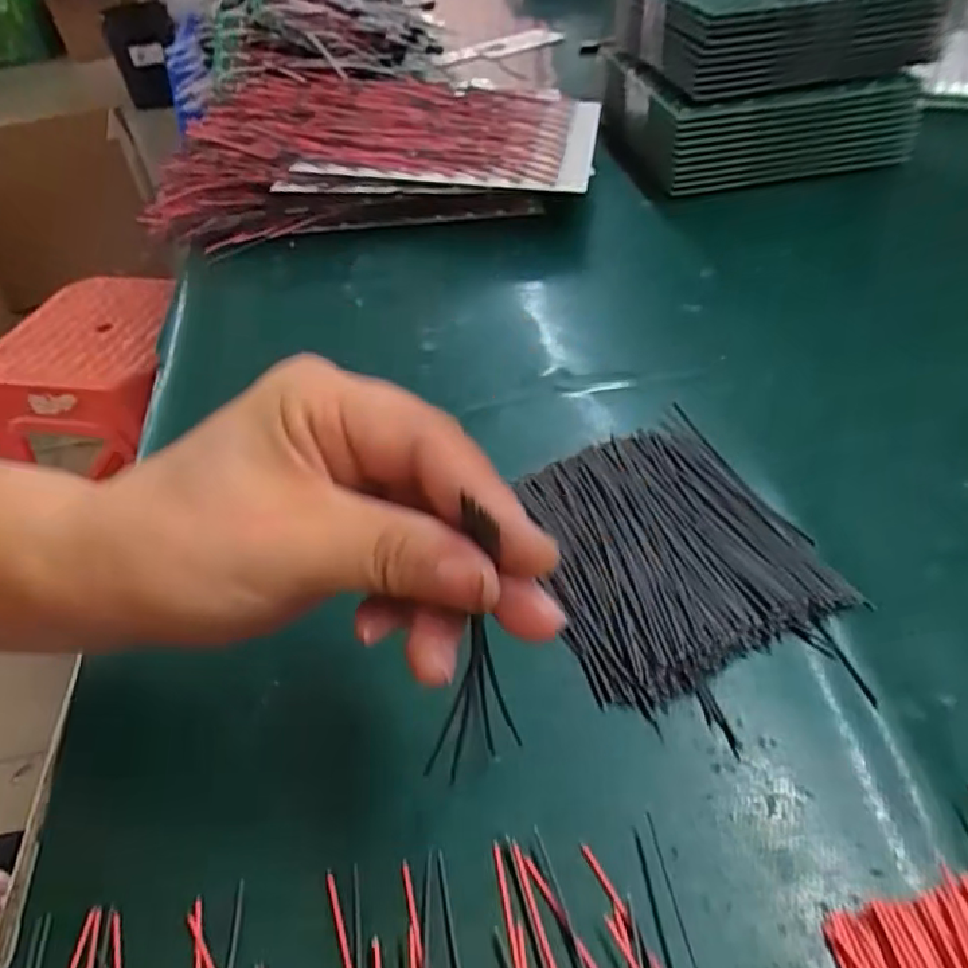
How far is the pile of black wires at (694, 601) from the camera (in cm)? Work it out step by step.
Edge pixels: (596, 443), (735, 755)
Actual span ≈ 14.0 cm
Apparent span = √((735 − 596)² + (755 − 443)²) = 342 px
Focal length ≈ 770 px
Distance from the camera = focal length × actual span ÷ apparent span = 770 × 14.0 ÷ 342 = 31.5 cm
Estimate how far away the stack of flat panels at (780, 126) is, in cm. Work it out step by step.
Edge pixels: (603, 122), (914, 142)
Actual span ≈ 25.8 cm
Apparent span = √((914 − 603)² + (142 − 122)²) = 312 px
Distance from the camera = focal length × actual span ÷ apparent span = 770 × 25.8 ÷ 312 = 63.7 cm
